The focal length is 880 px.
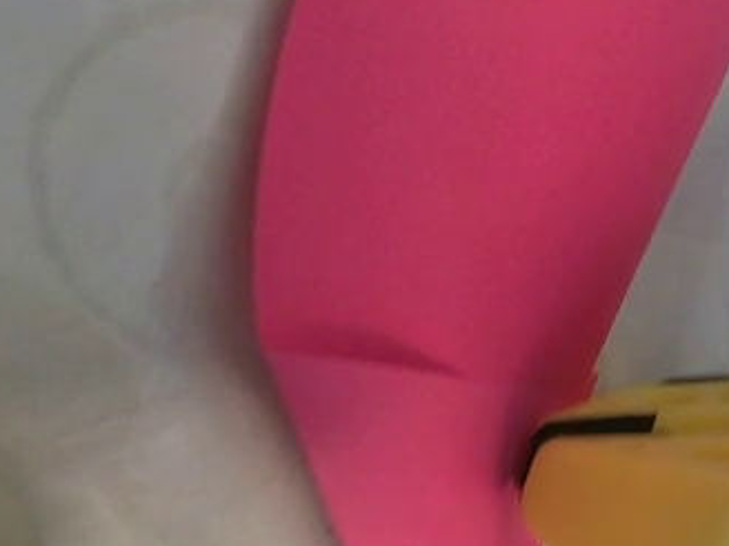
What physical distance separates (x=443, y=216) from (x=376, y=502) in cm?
4.5

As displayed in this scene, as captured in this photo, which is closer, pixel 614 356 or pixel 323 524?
pixel 323 524

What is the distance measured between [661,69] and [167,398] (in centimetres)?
11.2

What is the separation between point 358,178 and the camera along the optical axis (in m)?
0.117

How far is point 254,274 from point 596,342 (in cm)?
8.6

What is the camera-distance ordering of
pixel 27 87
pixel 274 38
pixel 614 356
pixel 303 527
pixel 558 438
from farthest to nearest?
1. pixel 614 356
2. pixel 558 438
3. pixel 303 527
4. pixel 274 38
5. pixel 27 87

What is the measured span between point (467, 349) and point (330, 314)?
0.032 metres

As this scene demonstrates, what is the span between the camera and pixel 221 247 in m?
0.104

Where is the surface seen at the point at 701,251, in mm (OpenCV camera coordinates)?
(75, -5, 198)

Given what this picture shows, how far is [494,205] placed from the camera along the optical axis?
0.453 feet

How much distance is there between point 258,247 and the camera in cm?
10.8

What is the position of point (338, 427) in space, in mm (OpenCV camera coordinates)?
(-4, 22, 124)

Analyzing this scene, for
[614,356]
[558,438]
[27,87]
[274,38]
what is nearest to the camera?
[27,87]

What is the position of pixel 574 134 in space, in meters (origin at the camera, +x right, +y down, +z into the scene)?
(0.035, -0.023, 0.149)

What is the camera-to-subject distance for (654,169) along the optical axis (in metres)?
0.172

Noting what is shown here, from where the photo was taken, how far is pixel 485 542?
0.155m

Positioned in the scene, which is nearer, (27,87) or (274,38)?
(27,87)

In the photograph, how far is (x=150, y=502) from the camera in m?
0.104

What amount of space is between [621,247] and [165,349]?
100 millimetres

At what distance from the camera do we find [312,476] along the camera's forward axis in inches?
4.84

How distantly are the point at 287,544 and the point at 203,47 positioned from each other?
0.069m

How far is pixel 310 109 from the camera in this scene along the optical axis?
10.9 cm
